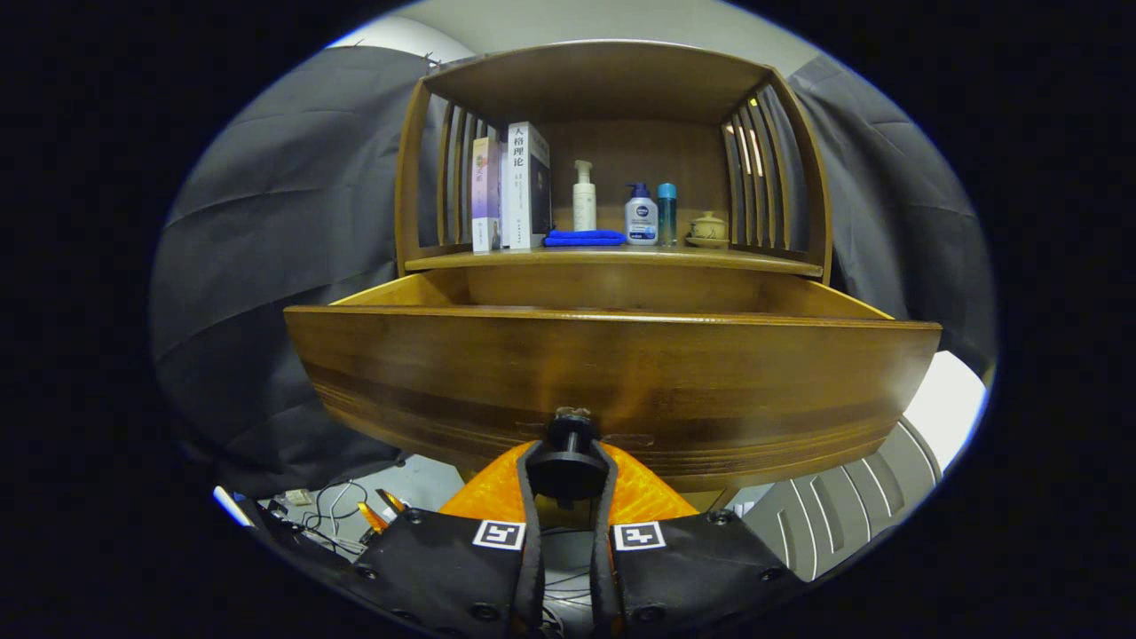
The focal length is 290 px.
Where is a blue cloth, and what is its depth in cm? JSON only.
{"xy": [562, 238], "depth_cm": 46.7}
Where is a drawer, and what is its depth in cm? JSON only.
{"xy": [743, 375], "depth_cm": 13.2}
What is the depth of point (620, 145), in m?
0.53
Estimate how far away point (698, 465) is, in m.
0.15
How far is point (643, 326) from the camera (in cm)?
12.7
